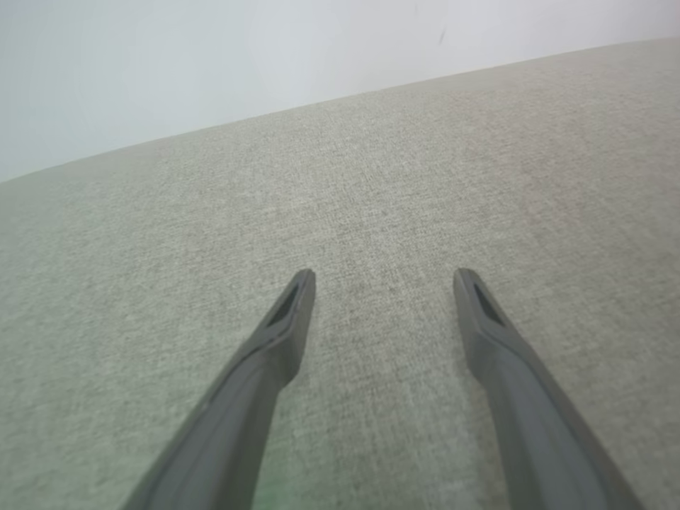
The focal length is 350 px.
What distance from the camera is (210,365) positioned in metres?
0.108

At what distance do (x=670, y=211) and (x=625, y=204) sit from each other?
1.6 centimetres

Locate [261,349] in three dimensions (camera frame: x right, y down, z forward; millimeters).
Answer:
(-17, 21, 79)

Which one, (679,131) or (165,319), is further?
(679,131)

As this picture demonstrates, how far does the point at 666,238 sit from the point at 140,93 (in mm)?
525

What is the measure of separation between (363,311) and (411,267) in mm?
24

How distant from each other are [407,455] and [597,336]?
0.063m

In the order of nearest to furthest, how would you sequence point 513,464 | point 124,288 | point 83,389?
point 513,464, point 83,389, point 124,288

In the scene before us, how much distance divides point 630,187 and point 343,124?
0.162 metres

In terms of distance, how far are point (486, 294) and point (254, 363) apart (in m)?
0.061

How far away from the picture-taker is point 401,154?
179 mm

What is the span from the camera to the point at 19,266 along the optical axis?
0.173m

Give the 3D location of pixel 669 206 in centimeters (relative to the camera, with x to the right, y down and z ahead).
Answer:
(12.6, -1.9, 11.6)

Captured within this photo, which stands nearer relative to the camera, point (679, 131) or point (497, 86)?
point (679, 131)

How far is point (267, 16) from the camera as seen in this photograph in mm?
415

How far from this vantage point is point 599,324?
9.1 cm

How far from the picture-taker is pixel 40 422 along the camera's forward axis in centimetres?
10.7

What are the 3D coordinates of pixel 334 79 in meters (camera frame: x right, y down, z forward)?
(-0.006, -0.230, 0.461)

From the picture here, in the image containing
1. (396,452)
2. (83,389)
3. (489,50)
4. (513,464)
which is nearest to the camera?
(513,464)

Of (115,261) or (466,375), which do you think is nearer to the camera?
(466,375)

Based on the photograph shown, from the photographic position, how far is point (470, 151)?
0.169 meters

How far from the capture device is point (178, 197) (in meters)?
0.190

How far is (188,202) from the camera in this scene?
18.3 centimetres
